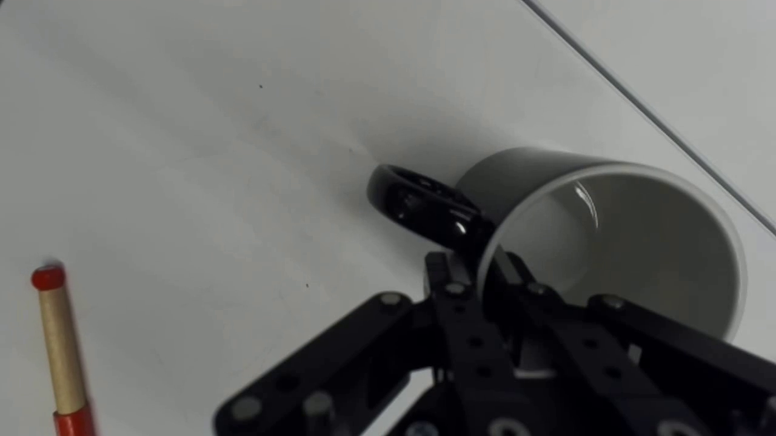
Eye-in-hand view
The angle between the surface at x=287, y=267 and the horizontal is 0°.
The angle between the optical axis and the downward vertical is 12°.
